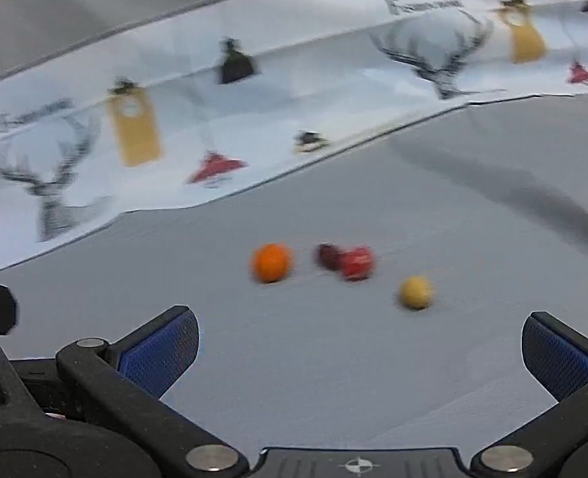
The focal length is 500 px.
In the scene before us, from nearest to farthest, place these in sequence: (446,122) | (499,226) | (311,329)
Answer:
(311,329) < (499,226) < (446,122)

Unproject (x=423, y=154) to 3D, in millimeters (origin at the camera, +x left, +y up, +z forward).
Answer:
(-156, 103, 588)

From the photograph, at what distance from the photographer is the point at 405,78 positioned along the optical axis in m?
0.697

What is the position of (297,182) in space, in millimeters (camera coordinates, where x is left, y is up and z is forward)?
(-3, 69, 607)

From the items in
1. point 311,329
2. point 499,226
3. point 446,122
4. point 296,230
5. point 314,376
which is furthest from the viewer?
point 446,122

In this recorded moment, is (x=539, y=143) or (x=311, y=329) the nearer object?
(x=311, y=329)

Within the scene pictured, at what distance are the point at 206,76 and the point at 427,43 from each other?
0.325m

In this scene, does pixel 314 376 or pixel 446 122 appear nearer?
pixel 314 376

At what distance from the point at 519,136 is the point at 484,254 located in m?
0.230

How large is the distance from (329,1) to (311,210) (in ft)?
1.024

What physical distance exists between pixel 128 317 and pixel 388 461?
1.489ft

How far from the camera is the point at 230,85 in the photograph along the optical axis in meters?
0.676

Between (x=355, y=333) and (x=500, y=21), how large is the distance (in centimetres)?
55.5

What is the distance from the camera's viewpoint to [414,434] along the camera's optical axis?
307 millimetres

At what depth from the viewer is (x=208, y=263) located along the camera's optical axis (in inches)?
20.41

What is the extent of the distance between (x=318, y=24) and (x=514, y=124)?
0.303 meters

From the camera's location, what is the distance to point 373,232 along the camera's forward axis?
19.56 inches

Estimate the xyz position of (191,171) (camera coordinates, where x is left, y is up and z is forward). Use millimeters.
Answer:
(144, 91, 683)

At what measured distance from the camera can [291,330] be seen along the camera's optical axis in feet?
1.366

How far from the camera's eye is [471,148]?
566 mm

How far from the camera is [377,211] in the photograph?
0.524 metres

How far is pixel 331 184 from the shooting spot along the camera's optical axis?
1.919 feet

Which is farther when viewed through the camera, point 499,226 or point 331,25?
point 331,25
